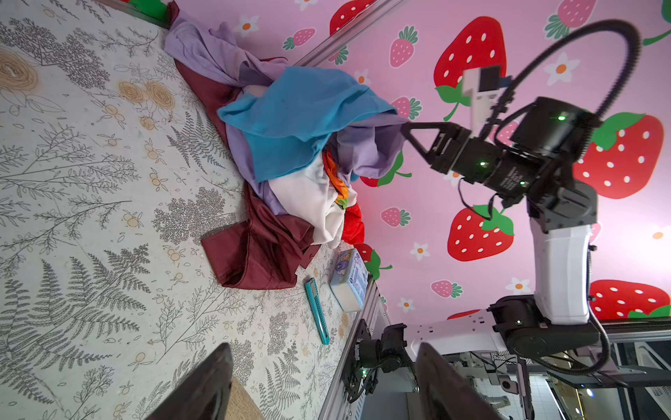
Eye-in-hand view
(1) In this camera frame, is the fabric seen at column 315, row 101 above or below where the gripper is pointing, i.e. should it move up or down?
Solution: Move the hand up.
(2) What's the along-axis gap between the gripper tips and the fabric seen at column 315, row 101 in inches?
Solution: The fabric seen at column 315, row 101: 14.1in.
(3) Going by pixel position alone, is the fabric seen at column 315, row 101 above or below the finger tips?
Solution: The fabric seen at column 315, row 101 appears above the finger tips in the camera image.
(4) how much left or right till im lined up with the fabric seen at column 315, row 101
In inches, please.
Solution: About 0.6in to the left, I think.
